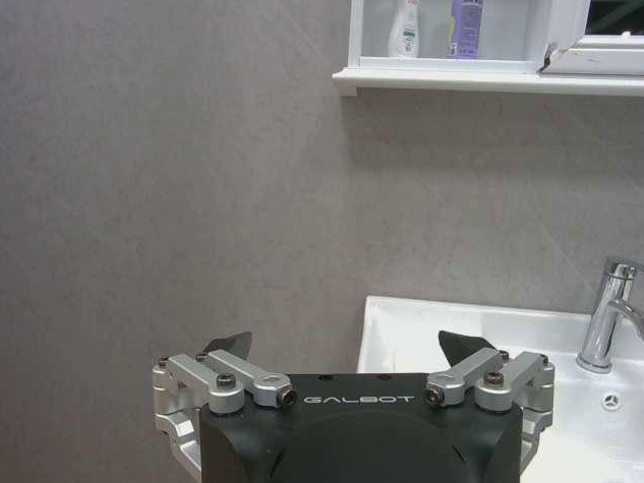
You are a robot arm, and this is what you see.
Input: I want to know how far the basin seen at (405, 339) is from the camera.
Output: The basin seen at (405, 339) sits about 71.7 centimetres away.
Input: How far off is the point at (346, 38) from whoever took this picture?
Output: I'd say 67.4 centimetres.
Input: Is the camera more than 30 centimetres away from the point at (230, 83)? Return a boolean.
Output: true
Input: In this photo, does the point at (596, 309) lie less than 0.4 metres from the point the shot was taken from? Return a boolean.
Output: false
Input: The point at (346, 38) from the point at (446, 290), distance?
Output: Roughly 47.8 centimetres in a straight line.
